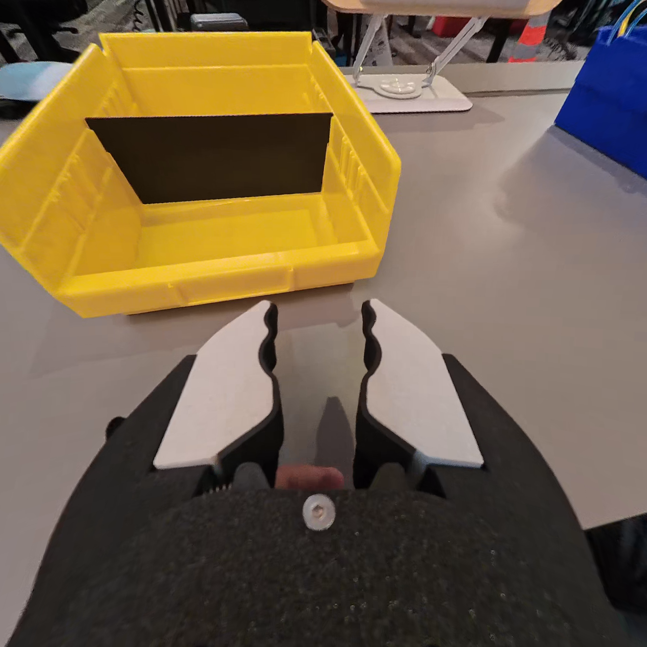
(1) Let me check the distance from the surface at (x=9, y=142) to the surface at (x=253, y=26). In inches, please. Roughly is fine.
Solution: 71 inches
(2) Relative to the camera, is the surface at (x=253, y=26) farther off than the surface at (x=501, y=8)? Return a boolean.
Solution: true
(3) Estimate the real-world distance between the surface at (x=50, y=68) and the surface at (x=20, y=150). In inches, please. Roughly is fine.
Solution: 21 inches
(4) Need to know the nearer one: the surface at (x=50, y=68) or the surface at (x=322, y=231).
Solution: the surface at (x=322, y=231)
